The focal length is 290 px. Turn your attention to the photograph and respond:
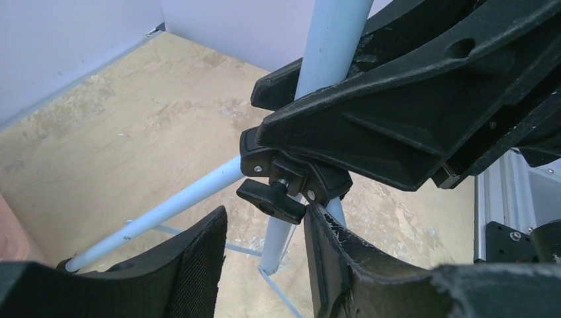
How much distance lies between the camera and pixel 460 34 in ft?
0.318

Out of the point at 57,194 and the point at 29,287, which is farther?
the point at 57,194

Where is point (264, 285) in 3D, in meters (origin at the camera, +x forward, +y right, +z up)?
(0.339, -0.024, -0.148)

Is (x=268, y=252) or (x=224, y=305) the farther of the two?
(x=224, y=305)

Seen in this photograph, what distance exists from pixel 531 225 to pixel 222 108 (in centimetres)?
54.1

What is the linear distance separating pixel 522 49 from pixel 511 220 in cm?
46.4

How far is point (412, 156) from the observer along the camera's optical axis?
0.130 m

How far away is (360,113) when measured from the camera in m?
0.115

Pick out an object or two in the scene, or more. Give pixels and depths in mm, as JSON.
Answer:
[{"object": "small wing-shaped knob", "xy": [272, 200], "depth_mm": 135}]

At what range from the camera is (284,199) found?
0.451ft

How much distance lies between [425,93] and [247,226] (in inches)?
12.30

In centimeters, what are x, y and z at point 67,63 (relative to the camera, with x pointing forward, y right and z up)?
(50.3, -38.9, 17.6)

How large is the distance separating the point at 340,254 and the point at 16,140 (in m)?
0.528

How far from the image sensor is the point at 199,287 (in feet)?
0.305

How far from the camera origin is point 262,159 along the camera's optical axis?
14.4 centimetres

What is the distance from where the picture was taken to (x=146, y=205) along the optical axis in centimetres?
38.0

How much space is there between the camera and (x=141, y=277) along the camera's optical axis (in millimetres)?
62

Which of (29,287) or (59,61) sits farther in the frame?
(59,61)
